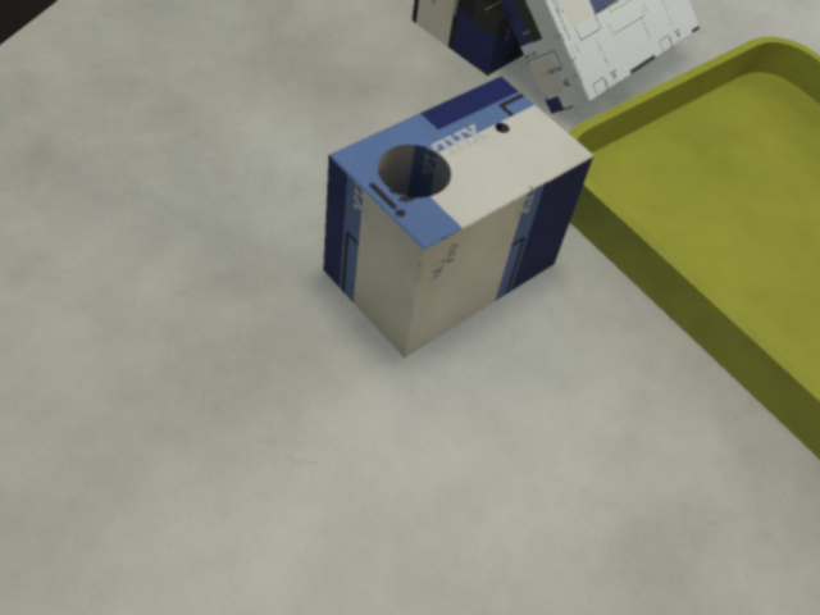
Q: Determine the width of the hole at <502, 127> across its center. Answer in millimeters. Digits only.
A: 6
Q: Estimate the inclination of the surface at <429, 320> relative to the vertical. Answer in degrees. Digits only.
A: 0
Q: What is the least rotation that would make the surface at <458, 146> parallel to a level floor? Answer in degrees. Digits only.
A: 0
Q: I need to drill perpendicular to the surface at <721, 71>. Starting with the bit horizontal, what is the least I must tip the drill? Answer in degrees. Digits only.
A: 1
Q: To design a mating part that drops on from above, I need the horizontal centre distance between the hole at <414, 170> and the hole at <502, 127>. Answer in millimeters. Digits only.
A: 40
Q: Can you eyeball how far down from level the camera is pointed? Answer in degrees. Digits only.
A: 53
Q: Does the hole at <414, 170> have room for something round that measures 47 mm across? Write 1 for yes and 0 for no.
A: 0
